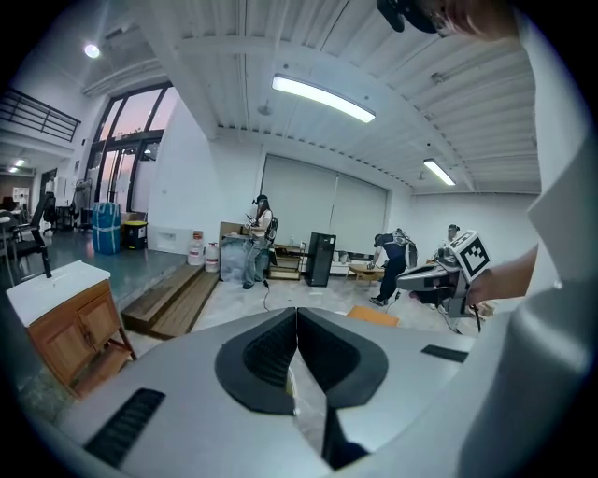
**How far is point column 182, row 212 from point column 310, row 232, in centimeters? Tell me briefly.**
Estimated: 276 centimeters.

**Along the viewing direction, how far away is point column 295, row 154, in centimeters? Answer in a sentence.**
Its depth is about 274 centimeters.

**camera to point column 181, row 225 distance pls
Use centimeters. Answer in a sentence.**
The camera is 240 centimeters from point column 181, row 225.

